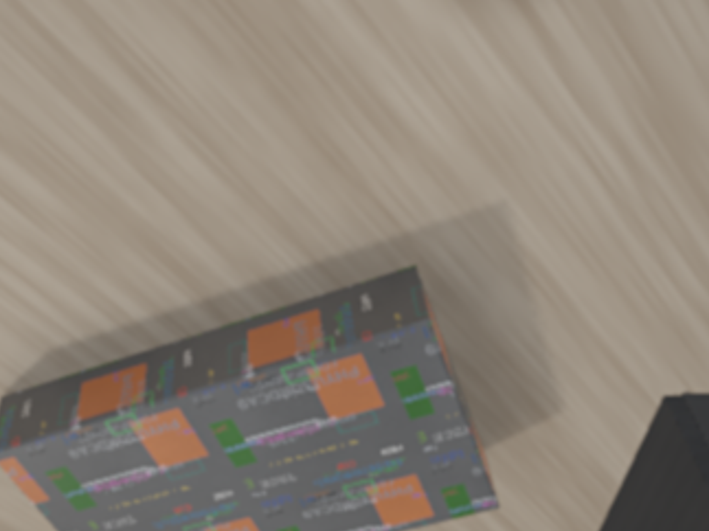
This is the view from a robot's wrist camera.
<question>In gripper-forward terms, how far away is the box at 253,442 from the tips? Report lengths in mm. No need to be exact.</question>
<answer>118</answer>
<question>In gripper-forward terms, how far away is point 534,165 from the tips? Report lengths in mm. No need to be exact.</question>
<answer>142</answer>
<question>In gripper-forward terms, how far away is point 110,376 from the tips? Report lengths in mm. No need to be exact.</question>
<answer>134</answer>
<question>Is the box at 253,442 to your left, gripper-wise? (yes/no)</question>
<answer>no</answer>
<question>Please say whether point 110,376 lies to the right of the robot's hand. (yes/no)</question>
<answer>no</answer>
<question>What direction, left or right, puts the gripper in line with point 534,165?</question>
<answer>right</answer>
